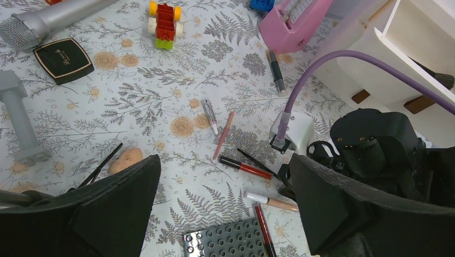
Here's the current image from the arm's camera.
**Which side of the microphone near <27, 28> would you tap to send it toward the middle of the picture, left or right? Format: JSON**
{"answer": "left"}

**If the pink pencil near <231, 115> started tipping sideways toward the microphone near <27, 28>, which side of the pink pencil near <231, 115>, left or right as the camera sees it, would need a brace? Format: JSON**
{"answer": "left"}

